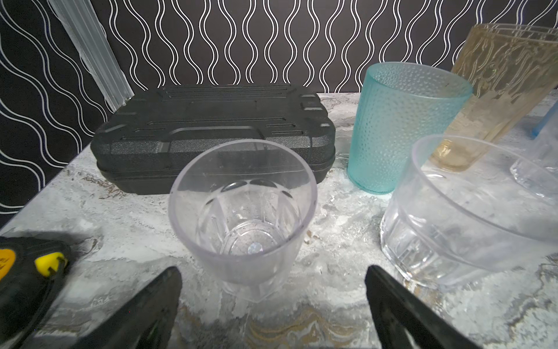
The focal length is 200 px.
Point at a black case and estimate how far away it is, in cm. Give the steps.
Position in the image: (171, 122)
Edges: (90, 145), (334, 128)
Size in the image = √((334 − 90)² + (145 − 128)²) = 245 px
Physical size ≈ 23.3 cm
Distance from the camera = focal length × physical size / size in the image = 200 × 23.3 / 245 = 19.0 cm
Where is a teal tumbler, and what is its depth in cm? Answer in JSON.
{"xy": [413, 97], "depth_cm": 14.2}
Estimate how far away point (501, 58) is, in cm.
17.3
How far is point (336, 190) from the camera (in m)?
0.226
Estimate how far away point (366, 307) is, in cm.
14.7
